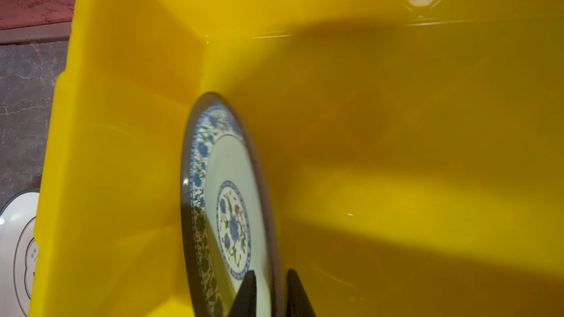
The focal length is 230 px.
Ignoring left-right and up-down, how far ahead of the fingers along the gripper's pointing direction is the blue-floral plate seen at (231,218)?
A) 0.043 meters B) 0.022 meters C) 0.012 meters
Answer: A) 0.043 meters
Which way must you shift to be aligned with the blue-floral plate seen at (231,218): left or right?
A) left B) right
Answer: A) left
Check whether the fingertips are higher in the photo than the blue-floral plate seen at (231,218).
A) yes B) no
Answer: B) no
